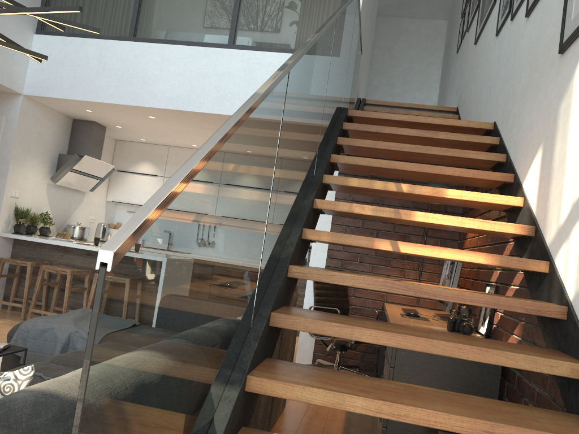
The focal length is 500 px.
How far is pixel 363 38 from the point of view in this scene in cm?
584

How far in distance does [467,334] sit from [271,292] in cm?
163

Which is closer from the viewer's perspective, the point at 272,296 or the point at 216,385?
the point at 216,385

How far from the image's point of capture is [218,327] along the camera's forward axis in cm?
136

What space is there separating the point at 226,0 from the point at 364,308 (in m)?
3.51

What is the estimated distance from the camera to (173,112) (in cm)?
542

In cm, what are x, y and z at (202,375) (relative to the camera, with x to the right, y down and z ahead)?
(-22, 40, 127)

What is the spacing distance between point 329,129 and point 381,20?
6.80 meters

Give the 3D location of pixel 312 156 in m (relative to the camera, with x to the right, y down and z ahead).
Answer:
(0.12, -0.32, 2.67)

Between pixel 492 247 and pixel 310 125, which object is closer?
pixel 310 125

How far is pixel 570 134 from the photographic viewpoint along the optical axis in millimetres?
2153

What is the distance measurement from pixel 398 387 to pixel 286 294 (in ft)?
2.07

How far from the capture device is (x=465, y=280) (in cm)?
410

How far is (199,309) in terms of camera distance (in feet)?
3.90

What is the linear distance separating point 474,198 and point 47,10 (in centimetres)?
245

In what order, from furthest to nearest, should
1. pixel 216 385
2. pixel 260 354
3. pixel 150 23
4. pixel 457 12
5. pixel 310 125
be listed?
pixel 457 12, pixel 150 23, pixel 310 125, pixel 260 354, pixel 216 385

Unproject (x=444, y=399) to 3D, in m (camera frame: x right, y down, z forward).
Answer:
(0.50, 0.60, 1.63)

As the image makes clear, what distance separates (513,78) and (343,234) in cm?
189

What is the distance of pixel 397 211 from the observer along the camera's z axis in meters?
2.55

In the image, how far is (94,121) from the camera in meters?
6.48

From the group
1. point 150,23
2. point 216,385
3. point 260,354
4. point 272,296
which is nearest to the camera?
point 216,385

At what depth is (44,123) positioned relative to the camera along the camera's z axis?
237 inches

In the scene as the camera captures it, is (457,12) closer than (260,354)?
No
